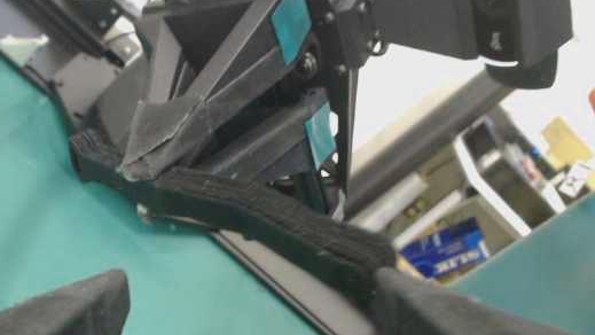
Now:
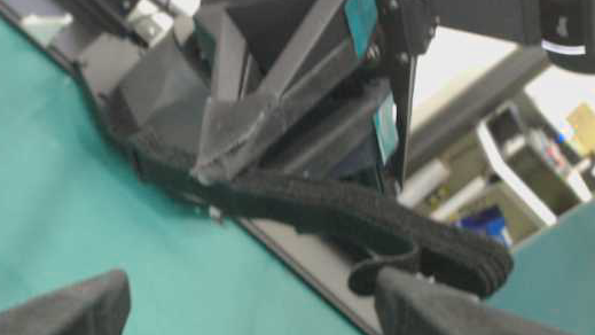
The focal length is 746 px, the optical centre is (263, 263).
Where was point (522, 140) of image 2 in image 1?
[497, 154]
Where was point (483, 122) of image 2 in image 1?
[459, 136]
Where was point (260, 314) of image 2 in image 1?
[235, 329]
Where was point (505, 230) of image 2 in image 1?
[482, 241]
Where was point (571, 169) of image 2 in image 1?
[546, 182]
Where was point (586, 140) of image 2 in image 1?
[561, 154]
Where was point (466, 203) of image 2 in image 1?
[443, 216]
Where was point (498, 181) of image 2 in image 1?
[474, 195]
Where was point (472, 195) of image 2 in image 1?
[450, 208]
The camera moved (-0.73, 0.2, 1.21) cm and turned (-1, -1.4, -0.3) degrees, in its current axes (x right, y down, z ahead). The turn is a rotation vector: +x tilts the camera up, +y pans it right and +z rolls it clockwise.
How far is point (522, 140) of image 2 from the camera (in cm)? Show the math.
Same point in image 1: (497, 154)
Lens distortion: small
Corrected for the turn = (497, 154) rotated by (1, 1.4, 0.3) degrees = (518, 141)
Disparity in x = 518 - 522 = -4 px, too small to triangulate
Depth ~ 233.8 cm
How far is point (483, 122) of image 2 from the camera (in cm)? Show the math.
Same point in image 1: (459, 136)
Lens distortion: small
Corrected for the turn = (459, 136) rotated by (1, 1.4, 0.3) degrees = (480, 123)
Disparity in x = 480 - 483 = -3 px, too small to triangulate
Depth ~ 257.8 cm
